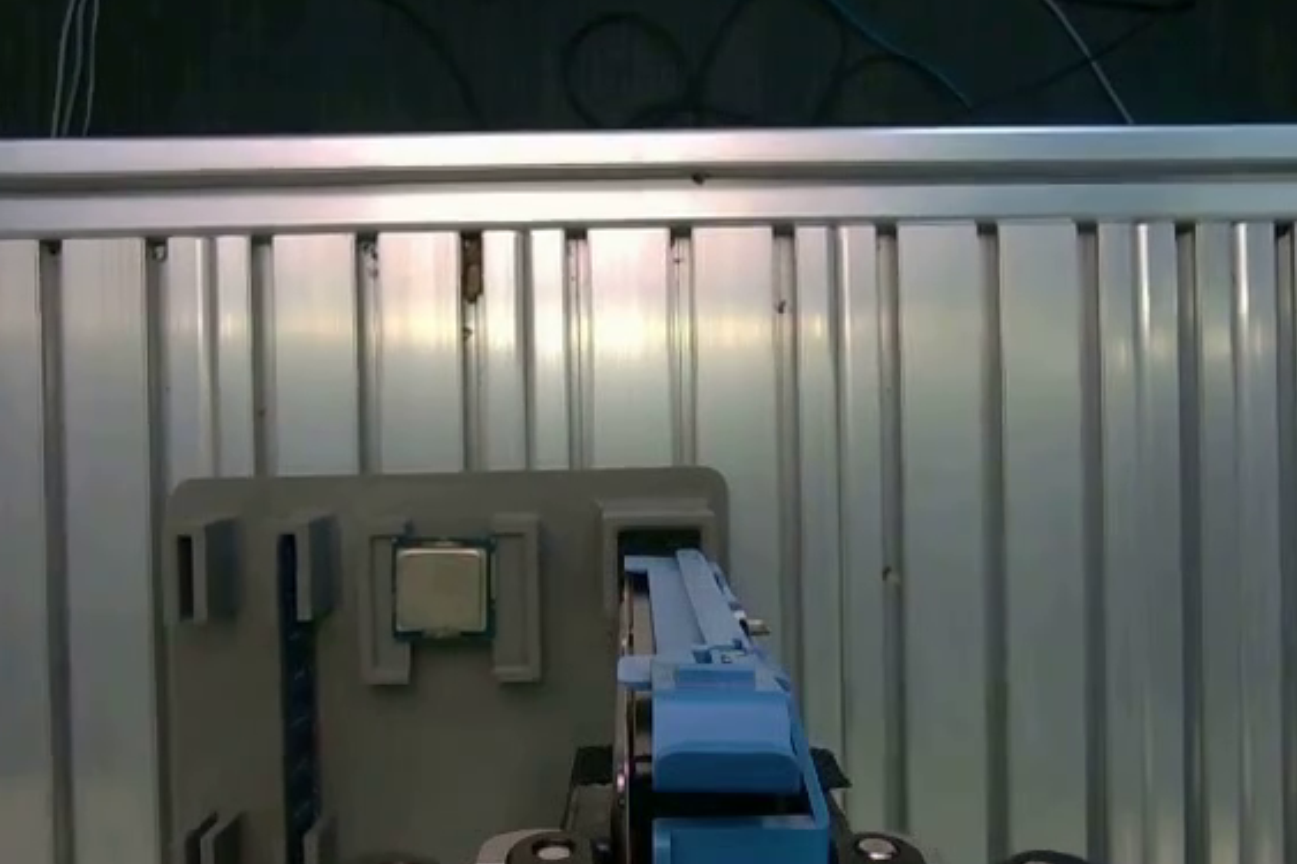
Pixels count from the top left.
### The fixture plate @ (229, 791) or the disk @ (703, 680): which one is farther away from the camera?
It would be the fixture plate.

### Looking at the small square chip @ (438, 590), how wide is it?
I'd estimate 3 cm.

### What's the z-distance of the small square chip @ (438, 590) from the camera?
The small square chip @ (438, 590) sits about 33 cm away.

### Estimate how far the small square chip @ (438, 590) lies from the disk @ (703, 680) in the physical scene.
I get 22 cm.

